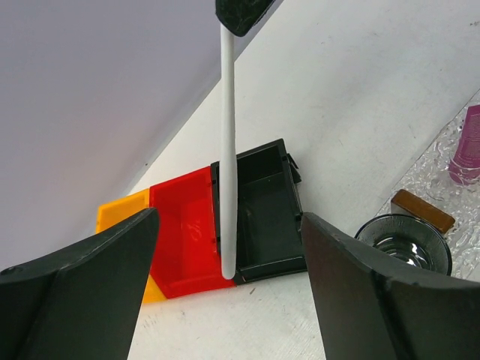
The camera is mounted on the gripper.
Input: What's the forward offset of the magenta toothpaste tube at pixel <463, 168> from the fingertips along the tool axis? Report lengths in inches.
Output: Approx. 5in.
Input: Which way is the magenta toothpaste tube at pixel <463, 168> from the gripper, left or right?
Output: Right.
